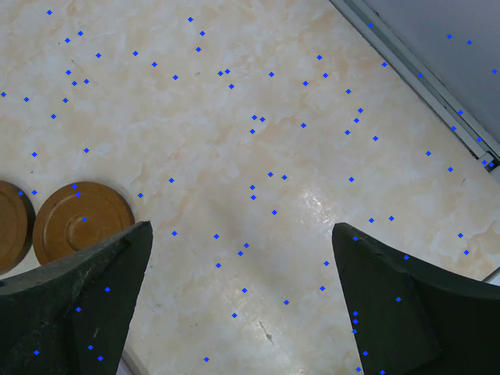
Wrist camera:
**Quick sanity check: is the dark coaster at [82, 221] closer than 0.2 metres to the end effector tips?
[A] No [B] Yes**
A

